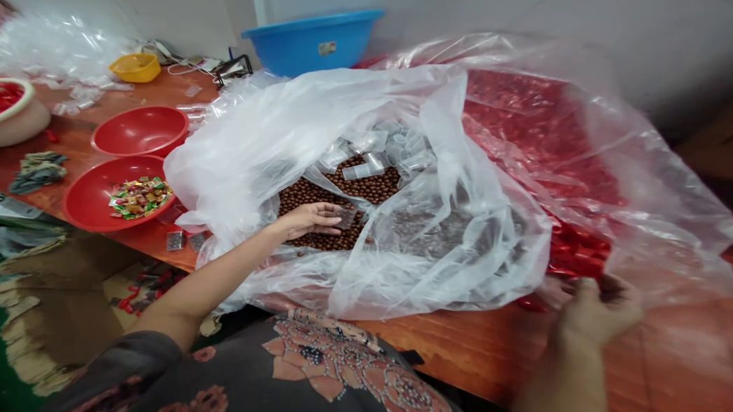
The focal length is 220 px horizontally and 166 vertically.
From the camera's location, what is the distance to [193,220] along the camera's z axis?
0.311 meters

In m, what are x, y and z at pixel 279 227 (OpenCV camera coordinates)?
(-0.138, 0.045, 0.332)

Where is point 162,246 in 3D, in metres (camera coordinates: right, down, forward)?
(-0.430, 0.116, 0.359)

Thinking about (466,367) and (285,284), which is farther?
(466,367)

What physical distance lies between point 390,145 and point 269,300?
1.492ft

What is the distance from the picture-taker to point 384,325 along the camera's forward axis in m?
0.400

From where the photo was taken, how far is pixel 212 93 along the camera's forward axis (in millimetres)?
650

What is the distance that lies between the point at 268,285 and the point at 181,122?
2.044 feet

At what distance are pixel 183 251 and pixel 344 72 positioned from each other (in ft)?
1.699

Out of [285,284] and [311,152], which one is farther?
[311,152]

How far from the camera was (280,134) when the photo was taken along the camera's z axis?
0.318 m

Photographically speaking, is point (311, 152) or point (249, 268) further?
point (311, 152)

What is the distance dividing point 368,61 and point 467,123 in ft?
1.126

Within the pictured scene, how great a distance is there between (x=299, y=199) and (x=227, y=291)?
275 mm

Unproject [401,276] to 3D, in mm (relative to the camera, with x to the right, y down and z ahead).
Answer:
(49, 147, 377)

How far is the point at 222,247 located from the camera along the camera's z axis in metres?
0.331

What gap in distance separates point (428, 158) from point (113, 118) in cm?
78.1

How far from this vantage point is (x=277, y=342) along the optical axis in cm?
18.8

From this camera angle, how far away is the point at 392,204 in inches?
16.90

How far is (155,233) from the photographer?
37.0 cm

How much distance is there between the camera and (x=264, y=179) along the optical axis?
33.0cm
